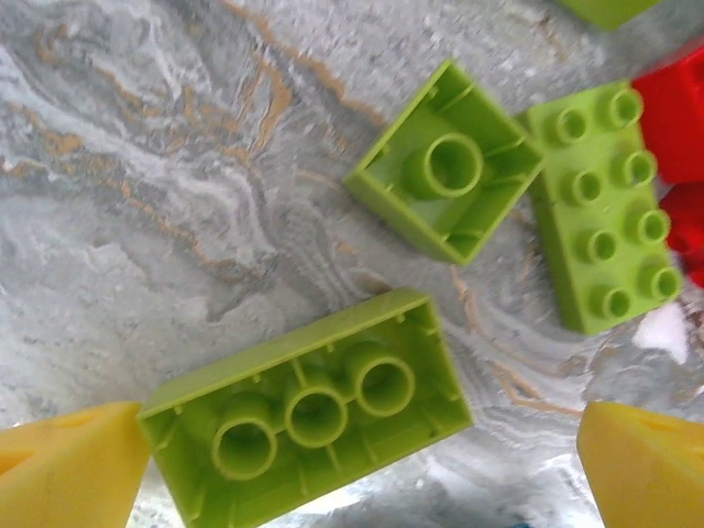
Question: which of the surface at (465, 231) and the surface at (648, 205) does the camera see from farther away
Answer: the surface at (648, 205)

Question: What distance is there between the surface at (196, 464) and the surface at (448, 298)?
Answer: approx. 7.4 cm

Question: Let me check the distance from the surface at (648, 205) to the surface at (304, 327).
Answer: approx. 10.0 cm

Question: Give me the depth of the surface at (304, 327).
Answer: approx. 10.9 cm

